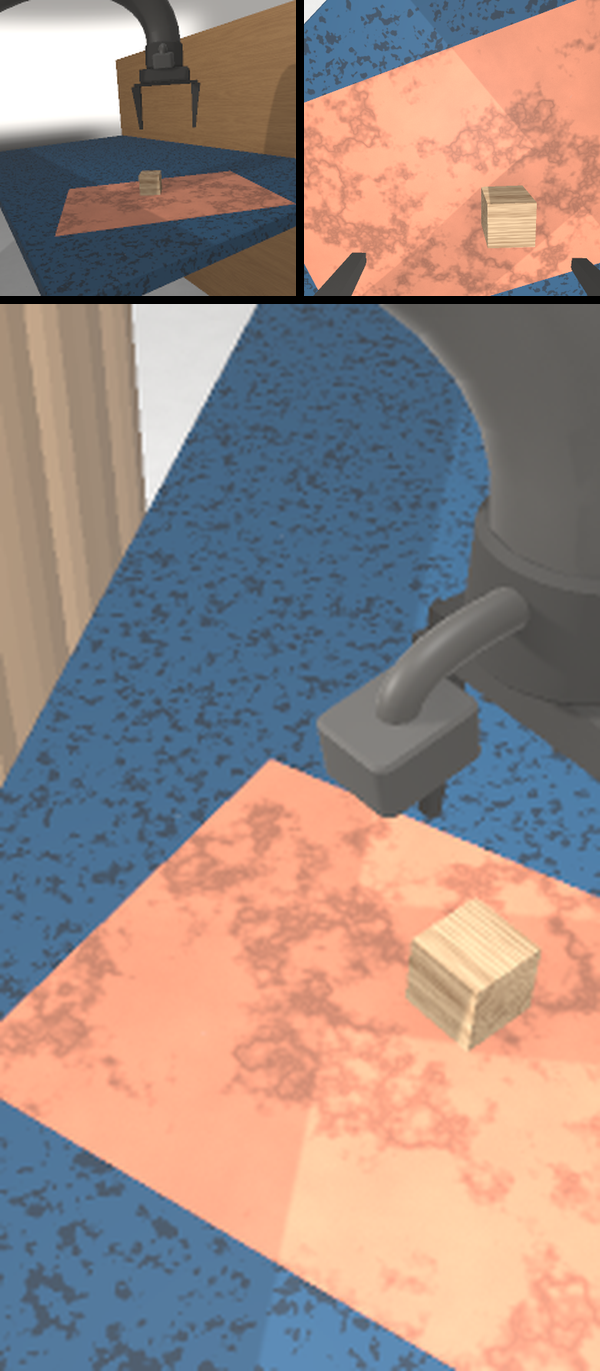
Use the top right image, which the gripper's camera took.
Q: whats closer to the camera the block seen at (508, 217) or the point at (383, 240)
Tell me briefly.
A: The block seen at (508, 217), I think.
Q: Depth of the point at (535, 208) from the viewer? Answer in a sentence.
A: I'd say 229 mm.
Q: Estimate depth: the point at (477, 147). Tell me briefly.
A: Maybe 263 mm.
Q: Between the point at (479, 287) and the point at (331, 3), which is nearer the lens? Tell me briefly.
A: The point at (331, 3), by the look of it.
Q: So how far away from us is the point at (433, 179) in this picture? Tell me briefly.
A: 269 mm.
